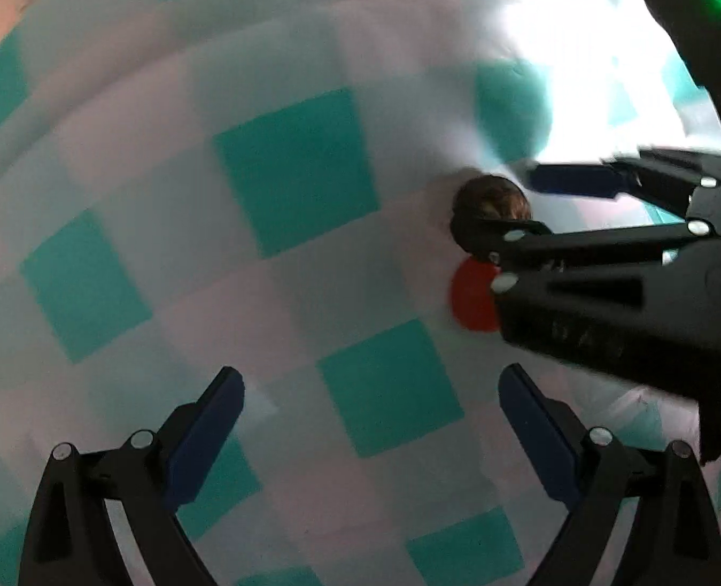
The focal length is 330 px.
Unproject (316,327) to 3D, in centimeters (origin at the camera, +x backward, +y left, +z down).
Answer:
(-15.0, 2.0, 1.6)

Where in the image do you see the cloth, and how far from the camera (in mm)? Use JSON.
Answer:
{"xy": [577, 35], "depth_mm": 113}

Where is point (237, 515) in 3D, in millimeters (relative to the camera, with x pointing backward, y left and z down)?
(-125, 61, 109)

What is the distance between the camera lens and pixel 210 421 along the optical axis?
8.6 cm

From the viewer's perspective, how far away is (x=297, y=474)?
147 millimetres

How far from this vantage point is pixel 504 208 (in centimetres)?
13.9

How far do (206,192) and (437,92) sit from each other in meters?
0.103

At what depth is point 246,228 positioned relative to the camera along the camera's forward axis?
0.123 meters

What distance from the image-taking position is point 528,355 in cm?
15.1

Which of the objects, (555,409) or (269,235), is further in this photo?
(269,235)

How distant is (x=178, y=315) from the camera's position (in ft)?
0.407

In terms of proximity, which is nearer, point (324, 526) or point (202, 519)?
point (202, 519)

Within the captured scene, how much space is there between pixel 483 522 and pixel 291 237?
0.173 meters

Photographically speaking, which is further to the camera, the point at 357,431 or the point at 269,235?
the point at 357,431

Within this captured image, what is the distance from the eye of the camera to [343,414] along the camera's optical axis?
0.155 metres

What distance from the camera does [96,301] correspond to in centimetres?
10.9

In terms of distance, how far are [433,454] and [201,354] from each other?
0.391ft

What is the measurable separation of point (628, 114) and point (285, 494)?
0.338 meters
